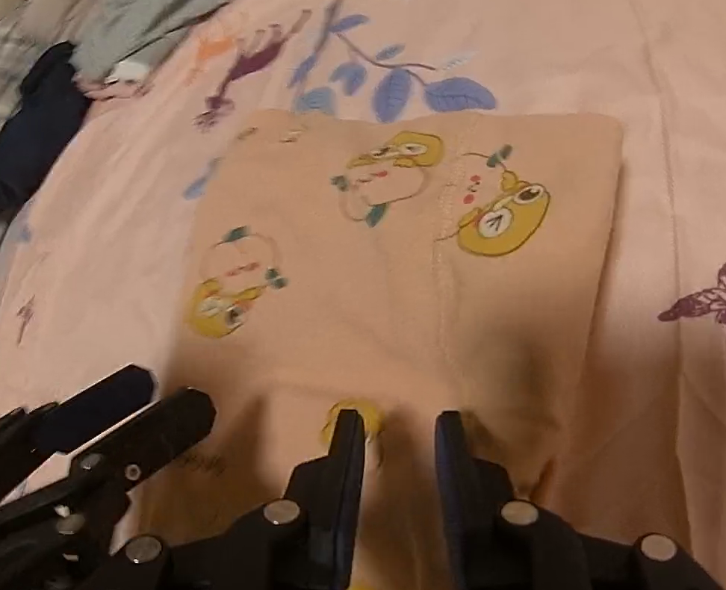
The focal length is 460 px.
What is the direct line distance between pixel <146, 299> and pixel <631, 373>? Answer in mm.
Around 277 millimeters
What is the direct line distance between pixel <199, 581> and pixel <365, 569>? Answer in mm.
Around 86 millimeters
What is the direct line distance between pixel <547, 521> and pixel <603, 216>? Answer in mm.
Around 90 millimeters
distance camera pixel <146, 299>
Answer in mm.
Around 280 millimeters
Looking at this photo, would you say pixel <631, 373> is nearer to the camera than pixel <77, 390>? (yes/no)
Yes
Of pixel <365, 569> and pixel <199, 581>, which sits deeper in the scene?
Pixel <365, 569>
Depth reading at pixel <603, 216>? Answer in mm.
Around 121 millimeters
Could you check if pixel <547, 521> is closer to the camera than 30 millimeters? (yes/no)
No
